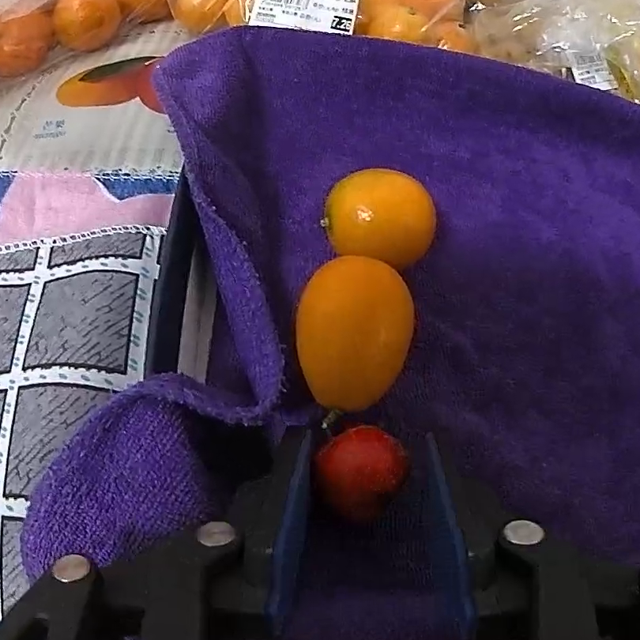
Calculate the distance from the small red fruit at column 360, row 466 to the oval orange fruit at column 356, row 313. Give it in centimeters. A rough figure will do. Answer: 4
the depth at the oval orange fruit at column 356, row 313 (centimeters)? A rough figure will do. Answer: 12
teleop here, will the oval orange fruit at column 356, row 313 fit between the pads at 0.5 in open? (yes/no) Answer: no
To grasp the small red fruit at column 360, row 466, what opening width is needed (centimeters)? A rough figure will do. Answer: 2
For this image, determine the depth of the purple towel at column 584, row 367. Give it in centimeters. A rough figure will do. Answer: 16
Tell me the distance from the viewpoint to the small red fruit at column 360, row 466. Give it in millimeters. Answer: 108
